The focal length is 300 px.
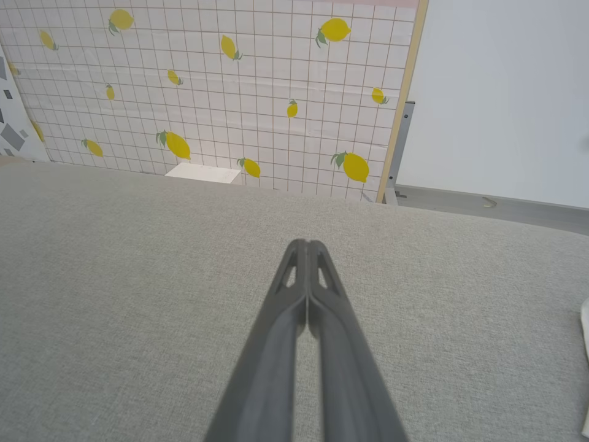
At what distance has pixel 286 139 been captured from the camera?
92.4cm

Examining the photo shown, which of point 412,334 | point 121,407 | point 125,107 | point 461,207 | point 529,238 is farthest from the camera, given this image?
point 461,207

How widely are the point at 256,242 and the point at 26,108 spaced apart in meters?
1.251

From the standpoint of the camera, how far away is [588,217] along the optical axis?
3.392 ft

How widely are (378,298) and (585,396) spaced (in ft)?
0.545

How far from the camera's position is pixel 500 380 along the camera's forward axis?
22.4cm

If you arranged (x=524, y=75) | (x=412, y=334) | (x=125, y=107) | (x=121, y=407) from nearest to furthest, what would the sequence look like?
(x=121, y=407)
(x=412, y=334)
(x=524, y=75)
(x=125, y=107)

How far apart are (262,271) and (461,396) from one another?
0.634 feet

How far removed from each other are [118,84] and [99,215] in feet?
2.491

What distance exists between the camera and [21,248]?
325mm

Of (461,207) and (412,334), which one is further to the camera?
(461,207)

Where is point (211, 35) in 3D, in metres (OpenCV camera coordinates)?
(-0.220, -0.498, 0.806)

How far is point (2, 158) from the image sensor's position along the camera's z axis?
48.33 inches

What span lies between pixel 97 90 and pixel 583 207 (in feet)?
5.553

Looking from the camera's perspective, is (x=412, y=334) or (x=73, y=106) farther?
(x=73, y=106)

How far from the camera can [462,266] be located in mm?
330

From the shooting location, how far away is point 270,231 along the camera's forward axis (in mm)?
366

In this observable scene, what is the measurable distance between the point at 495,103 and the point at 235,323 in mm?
1043

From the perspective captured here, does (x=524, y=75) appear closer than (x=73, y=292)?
No

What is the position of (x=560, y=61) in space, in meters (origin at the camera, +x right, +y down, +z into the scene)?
(0.756, -0.454, 0.824)

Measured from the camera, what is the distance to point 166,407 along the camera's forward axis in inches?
8.02

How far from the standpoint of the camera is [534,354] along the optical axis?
24.3 centimetres

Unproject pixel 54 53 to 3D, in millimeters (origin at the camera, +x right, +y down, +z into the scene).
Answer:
(-749, -525, 919)
